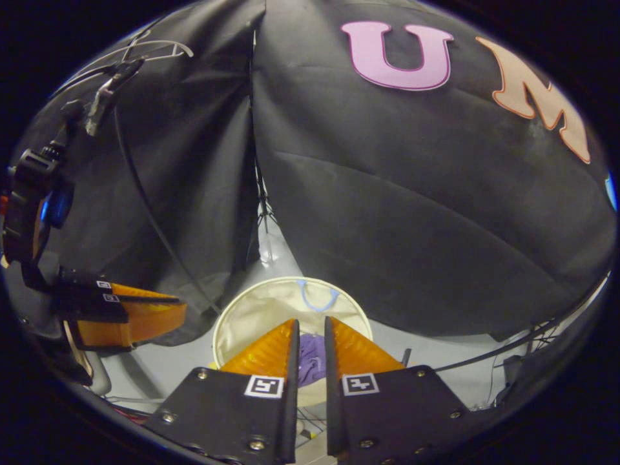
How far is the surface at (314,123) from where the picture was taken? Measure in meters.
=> Around 0.429 m.
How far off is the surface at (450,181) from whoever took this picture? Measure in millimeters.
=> Around 338 mm.
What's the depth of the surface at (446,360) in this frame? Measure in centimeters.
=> Around 47.1 cm.
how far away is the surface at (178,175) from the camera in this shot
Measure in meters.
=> Around 0.426 m.
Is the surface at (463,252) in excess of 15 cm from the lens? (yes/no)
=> Yes.
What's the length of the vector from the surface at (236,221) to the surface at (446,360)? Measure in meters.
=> Around 0.895 m.
